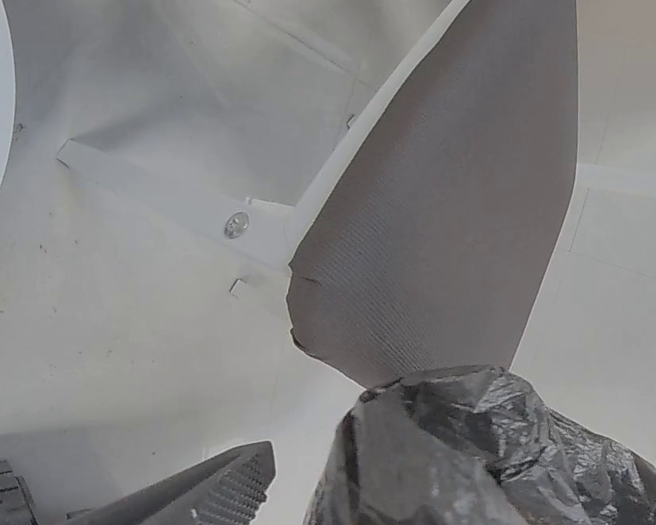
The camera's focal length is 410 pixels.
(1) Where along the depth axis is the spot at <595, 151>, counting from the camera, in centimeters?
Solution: 82.9cm.
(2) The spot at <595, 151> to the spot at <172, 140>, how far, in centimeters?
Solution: 89.9cm.
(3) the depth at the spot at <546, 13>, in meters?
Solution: 0.236m.
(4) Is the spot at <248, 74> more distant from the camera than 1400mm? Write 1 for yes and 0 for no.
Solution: 0
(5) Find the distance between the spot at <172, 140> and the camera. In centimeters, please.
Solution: 54.5cm.
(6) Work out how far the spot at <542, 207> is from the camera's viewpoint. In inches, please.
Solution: 13.1in.
